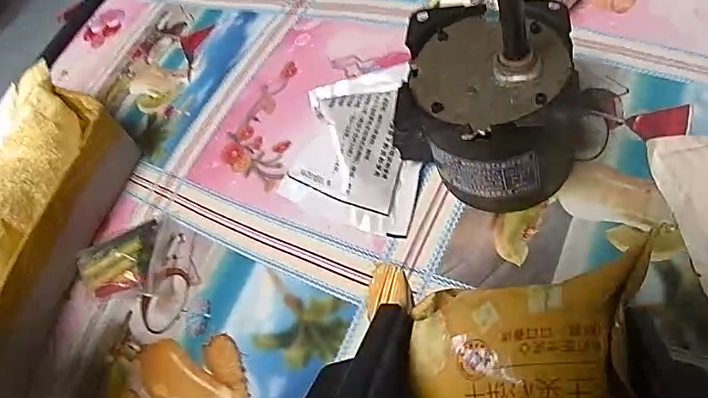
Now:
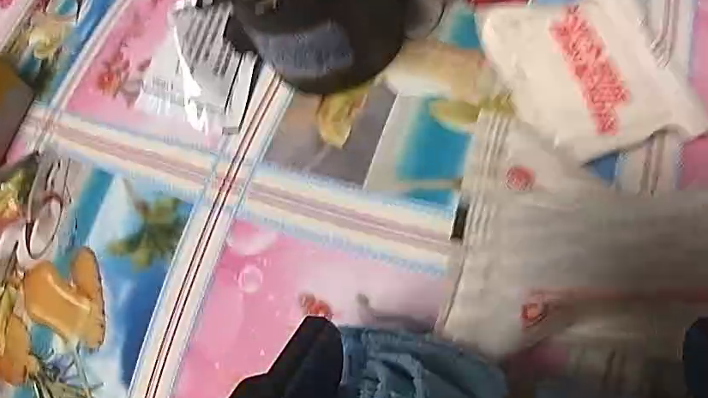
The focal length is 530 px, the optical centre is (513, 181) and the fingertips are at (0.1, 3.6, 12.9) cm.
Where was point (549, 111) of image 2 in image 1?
out of view
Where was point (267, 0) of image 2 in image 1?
[477, 130]
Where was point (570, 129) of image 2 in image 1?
out of view
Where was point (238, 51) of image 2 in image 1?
[403, 157]
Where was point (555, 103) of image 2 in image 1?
out of view
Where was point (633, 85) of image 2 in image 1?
out of view
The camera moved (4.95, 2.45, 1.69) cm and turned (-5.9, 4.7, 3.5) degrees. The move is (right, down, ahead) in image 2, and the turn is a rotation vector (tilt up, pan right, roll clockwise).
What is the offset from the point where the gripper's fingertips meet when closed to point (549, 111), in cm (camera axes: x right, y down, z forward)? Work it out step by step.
In image 1: out of view, so can't triangulate
Estimated depth: about 17.8 cm
Right of the camera = (x - centre x) * depth / focal length = (549 - 513) * 17.8 / 530 = 1.2 cm
Down from the camera = (y - centre y) * depth / focal length = (111 - 181) * 17.8 / 530 = -2.4 cm
Offset = (right, down, depth) - fingertips = (1.2, -2.4, 17.8) - (0.1, 3.6, 12.9) = (1.1, -6.0, 4.9) cm
If I closed now, would that point be between the fingertips? no
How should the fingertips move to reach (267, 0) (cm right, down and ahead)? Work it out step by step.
In image 1: (477, 130)
Lens distortion: too large to triangulate
Estimated depth: about 14.4 cm
Right of the camera: about -7.6 cm
Down from the camera: about -5.6 cm
Offset = (right, down, depth) - fingertips = (-7.6, -5.6, 14.4) - (0.1, 3.6, 12.9) = (-7.7, -9.2, 1.5) cm
If I closed now, would that point be between the fingertips? no
